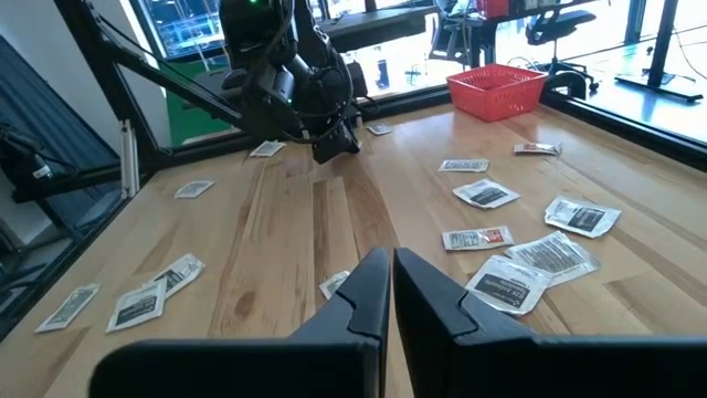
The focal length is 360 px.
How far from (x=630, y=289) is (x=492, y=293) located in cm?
9.7

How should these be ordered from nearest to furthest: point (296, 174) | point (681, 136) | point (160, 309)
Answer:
point (160, 309), point (681, 136), point (296, 174)

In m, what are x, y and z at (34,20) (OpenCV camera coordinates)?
(-2.142, -1.175, 2.331)

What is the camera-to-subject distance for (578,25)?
2.69 m

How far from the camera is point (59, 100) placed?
247.9cm

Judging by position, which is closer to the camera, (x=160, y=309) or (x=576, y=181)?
(x=160, y=309)

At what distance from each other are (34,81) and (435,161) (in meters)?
2.98

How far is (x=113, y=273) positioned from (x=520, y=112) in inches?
24.50

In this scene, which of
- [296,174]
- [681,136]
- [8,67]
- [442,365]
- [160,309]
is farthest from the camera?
[8,67]

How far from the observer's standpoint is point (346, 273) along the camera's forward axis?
0.34m

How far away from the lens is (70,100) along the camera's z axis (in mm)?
2549

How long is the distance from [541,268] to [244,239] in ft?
1.03

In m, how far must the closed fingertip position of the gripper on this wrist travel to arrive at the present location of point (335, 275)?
0.24

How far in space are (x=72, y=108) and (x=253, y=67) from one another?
2985 millimetres

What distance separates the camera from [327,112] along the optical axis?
497 millimetres

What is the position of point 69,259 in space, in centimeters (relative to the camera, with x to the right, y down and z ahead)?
(-37.6, 7.6, 45.5)

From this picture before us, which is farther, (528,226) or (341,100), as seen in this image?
(341,100)

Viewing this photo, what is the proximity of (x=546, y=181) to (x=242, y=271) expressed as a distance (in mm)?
347

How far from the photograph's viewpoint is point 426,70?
2.79 metres

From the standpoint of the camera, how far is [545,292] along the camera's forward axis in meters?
0.27

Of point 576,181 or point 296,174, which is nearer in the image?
point 576,181

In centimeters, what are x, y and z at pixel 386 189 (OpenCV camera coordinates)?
(3.2, -1.3, 46.2)

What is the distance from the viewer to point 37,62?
2.42m

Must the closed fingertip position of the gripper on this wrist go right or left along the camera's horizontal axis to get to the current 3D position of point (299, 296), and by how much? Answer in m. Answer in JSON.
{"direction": "left", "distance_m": 0.065}

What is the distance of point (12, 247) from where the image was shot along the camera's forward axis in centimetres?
240.6

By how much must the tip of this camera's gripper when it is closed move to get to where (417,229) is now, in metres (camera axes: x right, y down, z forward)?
(0.047, 0.012, 0.264)

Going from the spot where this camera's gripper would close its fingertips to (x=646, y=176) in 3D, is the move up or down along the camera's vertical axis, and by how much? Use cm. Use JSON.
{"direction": "up", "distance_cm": 4.3}
